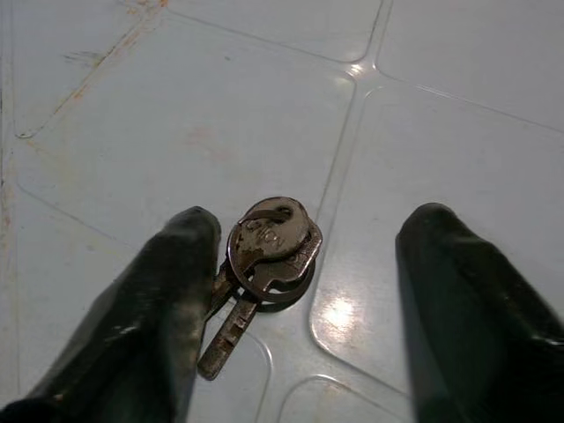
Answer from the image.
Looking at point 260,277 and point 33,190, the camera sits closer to point 260,277.
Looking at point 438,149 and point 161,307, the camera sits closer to point 161,307.
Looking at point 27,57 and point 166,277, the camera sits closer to point 166,277.
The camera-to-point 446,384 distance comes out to 84 mm.
